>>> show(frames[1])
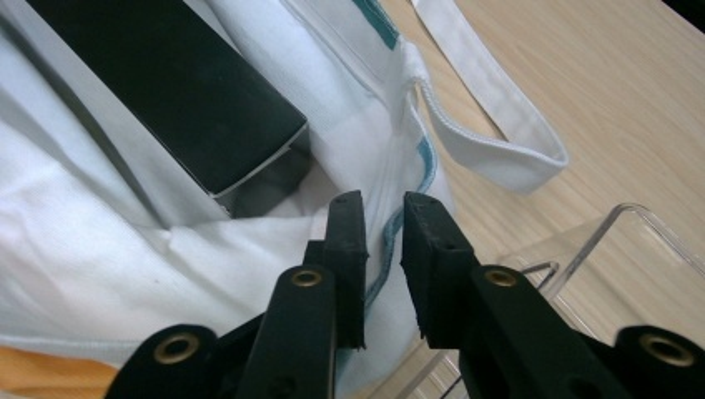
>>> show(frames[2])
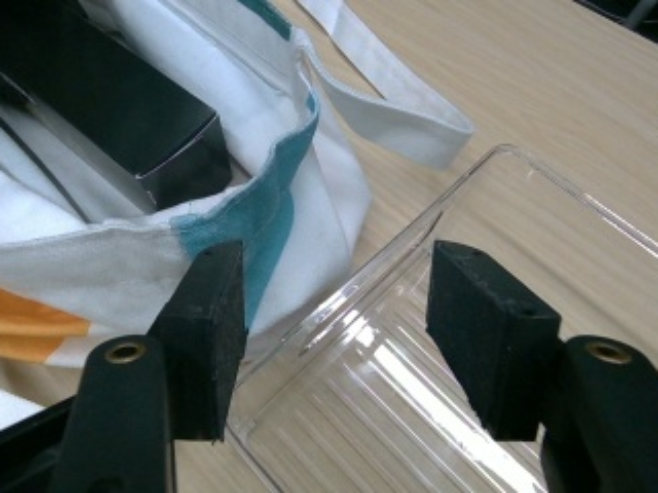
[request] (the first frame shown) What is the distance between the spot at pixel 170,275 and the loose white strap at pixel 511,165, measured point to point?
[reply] approximately 14.0 centimeters
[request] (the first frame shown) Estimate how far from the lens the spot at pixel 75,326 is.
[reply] approximately 12.3 centimeters
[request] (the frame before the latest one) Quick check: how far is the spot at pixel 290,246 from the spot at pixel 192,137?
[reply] approximately 5.7 centimeters
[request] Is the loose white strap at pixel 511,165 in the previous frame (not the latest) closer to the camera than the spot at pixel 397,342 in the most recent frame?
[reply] yes
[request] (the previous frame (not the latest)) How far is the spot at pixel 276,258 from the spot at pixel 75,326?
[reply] approximately 7.1 centimeters
